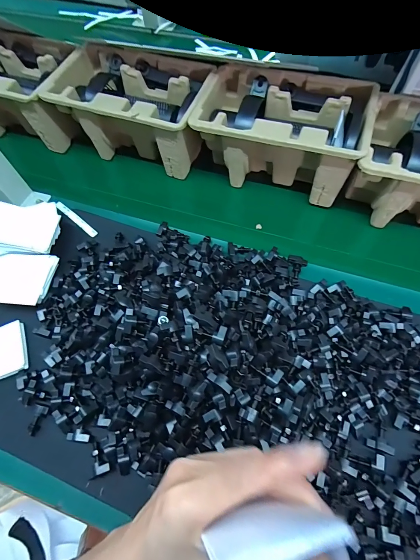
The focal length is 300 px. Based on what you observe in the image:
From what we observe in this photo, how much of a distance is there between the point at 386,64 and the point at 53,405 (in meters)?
0.74

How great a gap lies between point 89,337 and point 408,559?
0.35 metres

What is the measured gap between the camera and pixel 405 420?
0.30 metres

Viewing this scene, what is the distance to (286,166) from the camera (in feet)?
1.44

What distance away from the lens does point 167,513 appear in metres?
0.15

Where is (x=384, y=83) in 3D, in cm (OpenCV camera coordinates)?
(31.9, -36.0, 54.3)

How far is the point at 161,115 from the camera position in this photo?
0.44 metres

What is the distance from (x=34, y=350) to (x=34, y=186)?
1.190 feet

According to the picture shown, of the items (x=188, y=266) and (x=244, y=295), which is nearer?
(x=244, y=295)

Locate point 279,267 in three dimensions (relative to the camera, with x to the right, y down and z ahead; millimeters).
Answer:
(90, -16, 386)

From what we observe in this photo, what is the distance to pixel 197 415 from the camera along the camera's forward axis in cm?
28.3

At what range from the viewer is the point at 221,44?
0.66 meters

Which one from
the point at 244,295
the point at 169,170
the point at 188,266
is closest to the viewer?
the point at 244,295

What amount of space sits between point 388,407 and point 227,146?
372 mm

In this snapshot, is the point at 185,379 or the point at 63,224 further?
the point at 63,224

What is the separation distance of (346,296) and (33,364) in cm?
38.5

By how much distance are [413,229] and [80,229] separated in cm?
49.3

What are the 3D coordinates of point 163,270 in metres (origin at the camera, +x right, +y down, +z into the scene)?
(-0.053, -0.011, 0.340)

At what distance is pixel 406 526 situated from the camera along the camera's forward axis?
0.889 feet

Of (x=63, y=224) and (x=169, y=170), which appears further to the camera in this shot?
(x=169, y=170)

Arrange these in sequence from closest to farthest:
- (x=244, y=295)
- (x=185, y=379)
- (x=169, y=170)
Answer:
(x=185, y=379)
(x=244, y=295)
(x=169, y=170)

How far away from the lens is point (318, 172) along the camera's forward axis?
39.2 centimetres

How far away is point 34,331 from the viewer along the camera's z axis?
0.36 meters
